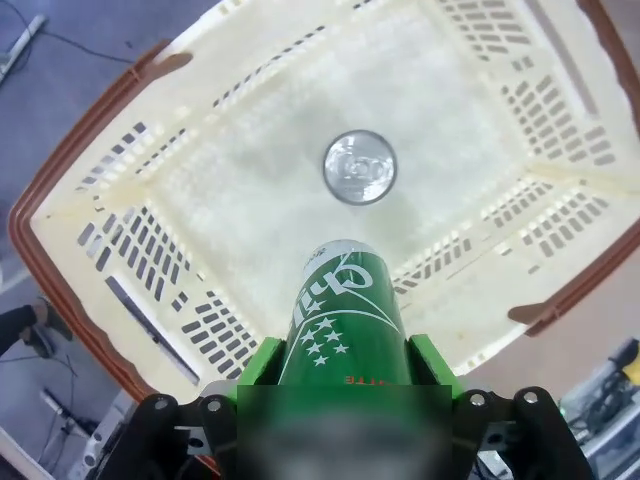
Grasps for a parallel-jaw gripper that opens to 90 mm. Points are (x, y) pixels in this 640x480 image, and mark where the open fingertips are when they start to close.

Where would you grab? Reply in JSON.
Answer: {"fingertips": [[333, 209], [377, 121]]}

